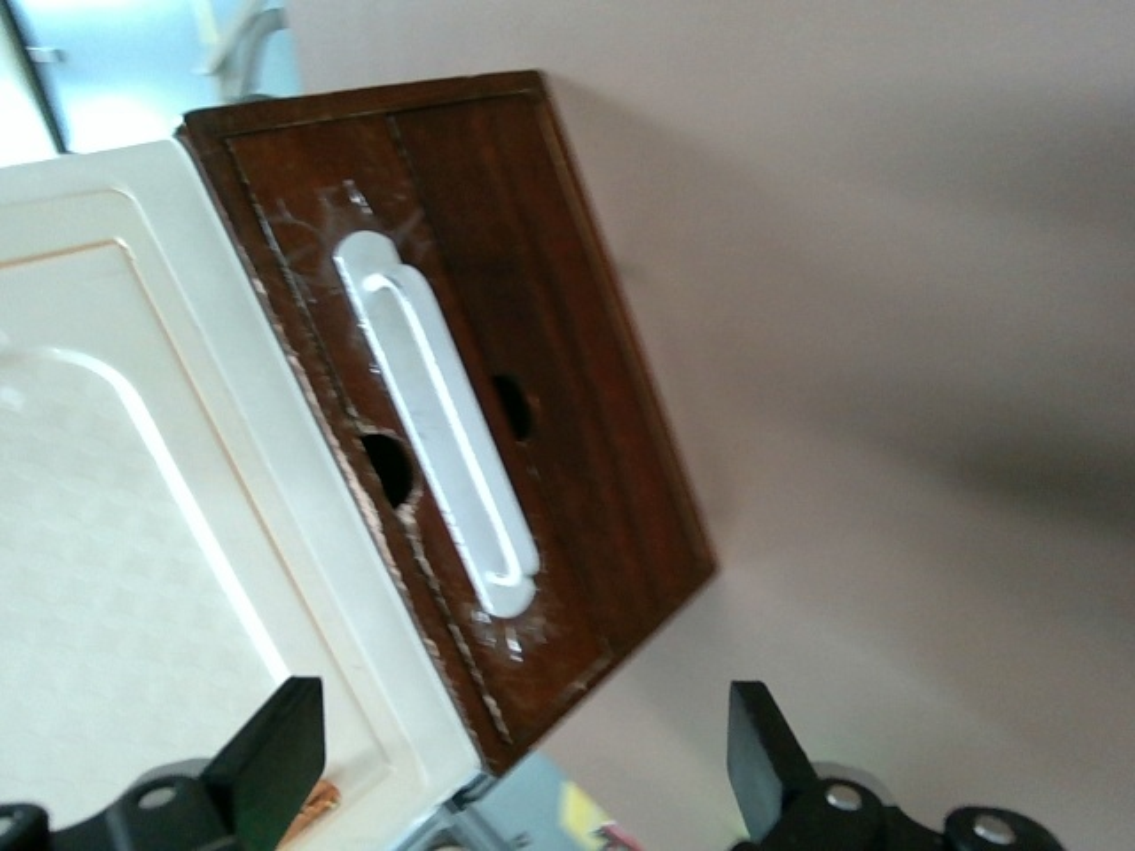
The actual length of the white bar handle at (438, 428) is close to 208 millimetres.
The real width of the white bar handle at (438, 428) is roughly 37 millimetres.
The camera is separated from the white bar handle at (438, 428) by 342 millimetres.
